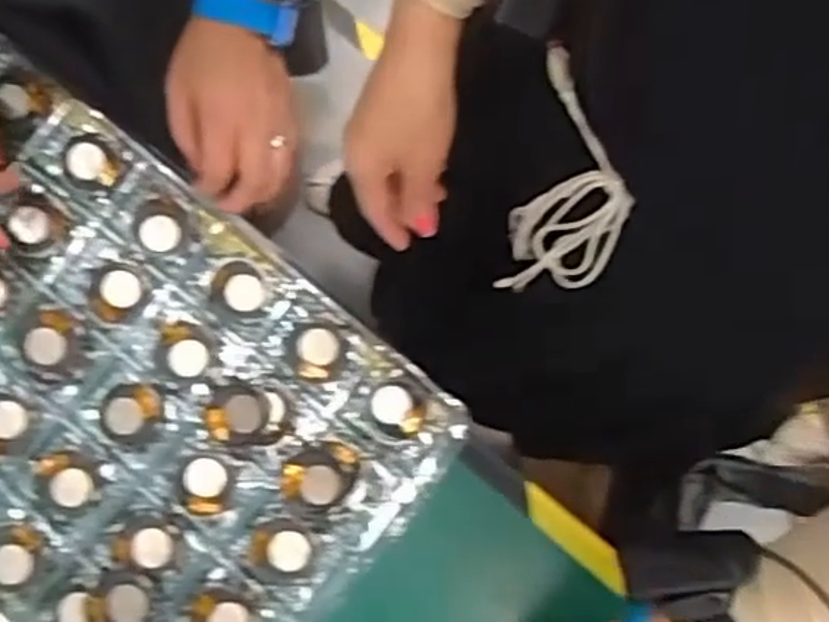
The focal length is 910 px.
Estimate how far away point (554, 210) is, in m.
0.48
